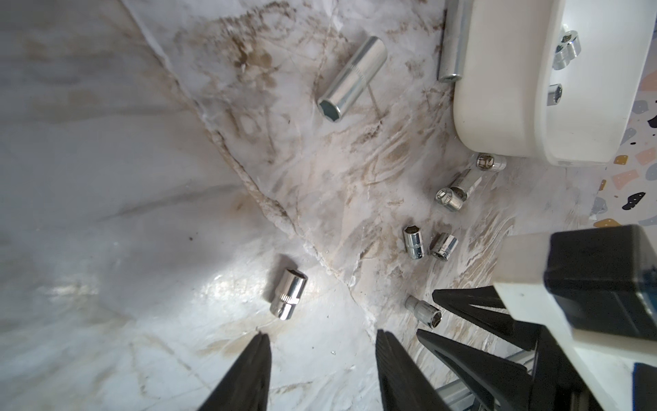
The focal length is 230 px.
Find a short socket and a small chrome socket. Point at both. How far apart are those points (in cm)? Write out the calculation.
Short socket: pixel (293, 281), depth ≈ 13.3 cm
Small chrome socket: pixel (427, 314), depth ≈ 19.7 cm
Difference in the image plane ≈ 11.5 cm
Depth difference = 19.7 - 13.3 = 6.4 cm
Straight-line distance = √(difference in the image plane² + depth difference²) = √(11.5² + 6.4²) = 13.2 cm
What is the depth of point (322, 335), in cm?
17.1
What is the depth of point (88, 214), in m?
0.092
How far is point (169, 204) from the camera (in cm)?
10.6
